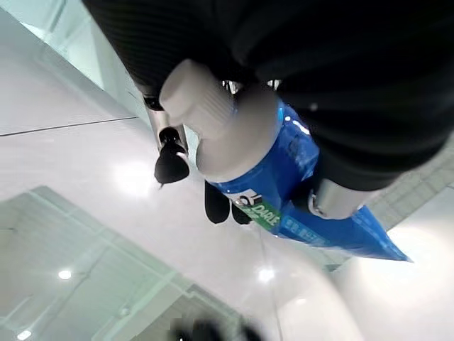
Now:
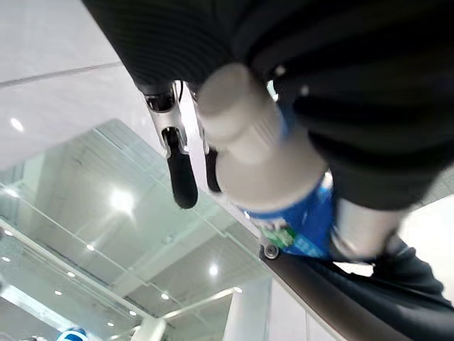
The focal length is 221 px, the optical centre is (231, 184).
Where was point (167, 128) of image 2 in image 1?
on the gripper
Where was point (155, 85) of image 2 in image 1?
on the gripper
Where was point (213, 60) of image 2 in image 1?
on the gripper
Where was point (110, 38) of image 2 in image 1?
on the gripper
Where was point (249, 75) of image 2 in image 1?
moved
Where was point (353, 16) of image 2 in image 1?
on the gripper
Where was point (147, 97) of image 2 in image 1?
on the gripper
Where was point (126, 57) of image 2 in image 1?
on the gripper
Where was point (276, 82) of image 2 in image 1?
on the gripper
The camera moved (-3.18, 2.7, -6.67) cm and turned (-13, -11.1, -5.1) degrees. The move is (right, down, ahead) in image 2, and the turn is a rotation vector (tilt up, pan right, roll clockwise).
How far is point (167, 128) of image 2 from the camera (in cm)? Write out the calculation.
Match in image 1: it moves with the camera, so can't triangulate
Depth by eye: about 13.2 cm
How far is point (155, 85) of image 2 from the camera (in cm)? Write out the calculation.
Match in image 1: it moves with the camera, so can't triangulate
Depth by eye: about 8.6 cm
